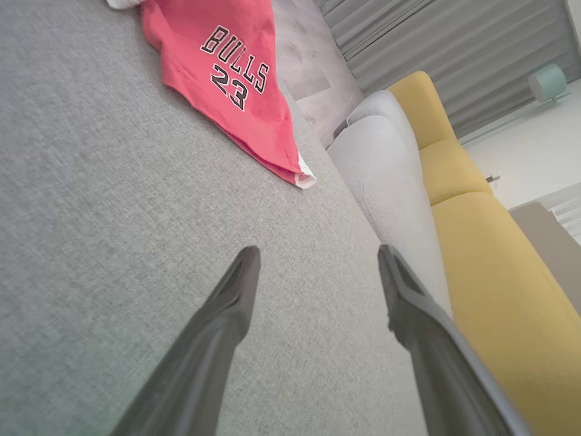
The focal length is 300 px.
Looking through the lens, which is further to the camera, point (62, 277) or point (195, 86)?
point (195, 86)

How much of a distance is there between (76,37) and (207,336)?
17.3 cm

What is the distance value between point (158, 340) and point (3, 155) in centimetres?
9.2

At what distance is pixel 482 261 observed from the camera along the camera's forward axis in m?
1.032

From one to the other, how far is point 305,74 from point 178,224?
1.869 m

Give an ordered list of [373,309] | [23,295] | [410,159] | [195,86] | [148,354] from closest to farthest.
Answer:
1. [23,295]
2. [148,354]
3. [195,86]
4. [373,309]
5. [410,159]

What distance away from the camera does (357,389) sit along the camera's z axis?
21.5 cm

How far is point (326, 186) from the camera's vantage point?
0.333 m

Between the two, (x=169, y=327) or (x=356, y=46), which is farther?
(x=356, y=46)

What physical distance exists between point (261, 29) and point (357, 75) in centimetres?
351.7

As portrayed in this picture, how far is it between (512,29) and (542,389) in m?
3.521

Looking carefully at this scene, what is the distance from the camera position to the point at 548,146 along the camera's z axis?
202.6cm

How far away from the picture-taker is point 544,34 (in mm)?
2680

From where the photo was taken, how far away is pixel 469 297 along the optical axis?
0.925m

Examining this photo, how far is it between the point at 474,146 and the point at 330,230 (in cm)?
322.4

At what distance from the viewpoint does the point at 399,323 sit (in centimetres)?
7.8

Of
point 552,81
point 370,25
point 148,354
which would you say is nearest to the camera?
point 148,354

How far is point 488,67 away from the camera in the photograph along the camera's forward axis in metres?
2.950

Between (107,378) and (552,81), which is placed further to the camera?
(552,81)

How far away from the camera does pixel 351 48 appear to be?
327.6cm

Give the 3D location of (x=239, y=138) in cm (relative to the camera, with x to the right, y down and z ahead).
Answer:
(-3.6, -5.7, 21.9)

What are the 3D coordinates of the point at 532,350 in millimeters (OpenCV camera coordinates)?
(620, 341, 675)

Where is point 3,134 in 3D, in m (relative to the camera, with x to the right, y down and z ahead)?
(-0.108, -0.032, 0.117)
